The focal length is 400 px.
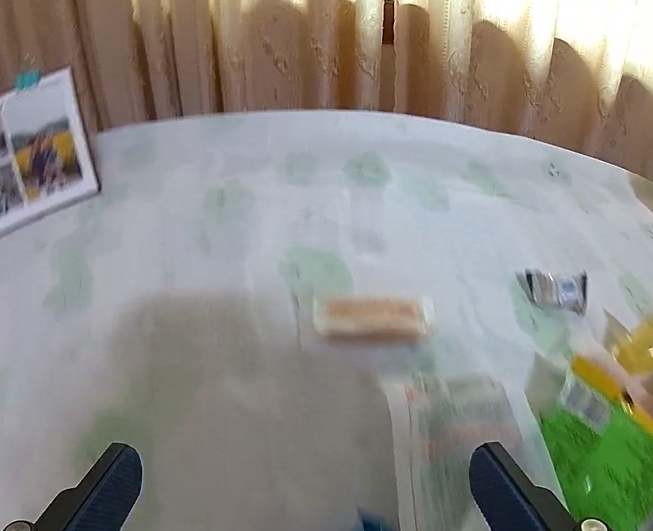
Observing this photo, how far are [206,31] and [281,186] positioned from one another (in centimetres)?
57.4

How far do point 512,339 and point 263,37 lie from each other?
32.42 inches

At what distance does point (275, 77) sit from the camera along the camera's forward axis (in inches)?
33.08

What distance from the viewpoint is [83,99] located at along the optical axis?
29.71 inches

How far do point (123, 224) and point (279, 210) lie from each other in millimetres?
136

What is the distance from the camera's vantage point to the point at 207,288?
0.248 meters

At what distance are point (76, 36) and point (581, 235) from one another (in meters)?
1.012

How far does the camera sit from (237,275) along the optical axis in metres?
0.257

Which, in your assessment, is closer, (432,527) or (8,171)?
(432,527)

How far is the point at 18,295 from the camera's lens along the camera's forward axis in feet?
0.788

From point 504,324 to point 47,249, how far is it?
36.5 centimetres

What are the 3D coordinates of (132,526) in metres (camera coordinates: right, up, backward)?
(-0.086, -0.111, -0.130)

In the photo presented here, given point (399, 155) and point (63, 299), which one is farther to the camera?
point (399, 155)

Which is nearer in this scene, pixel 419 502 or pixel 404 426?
pixel 419 502

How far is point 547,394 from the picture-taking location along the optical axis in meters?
0.191

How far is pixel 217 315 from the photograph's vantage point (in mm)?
229

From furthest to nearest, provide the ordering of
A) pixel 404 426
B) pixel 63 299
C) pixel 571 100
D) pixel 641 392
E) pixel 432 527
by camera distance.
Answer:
pixel 571 100, pixel 63 299, pixel 641 392, pixel 404 426, pixel 432 527

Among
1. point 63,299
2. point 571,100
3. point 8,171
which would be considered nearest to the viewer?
point 63,299

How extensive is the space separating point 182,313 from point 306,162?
217mm

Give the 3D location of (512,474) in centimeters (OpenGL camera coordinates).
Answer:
(4.9, -5.1, -8.2)

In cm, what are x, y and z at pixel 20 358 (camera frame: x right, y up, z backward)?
(-20.0, -5.2, -19.6)

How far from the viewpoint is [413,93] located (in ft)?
2.799

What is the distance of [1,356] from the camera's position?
19.5cm
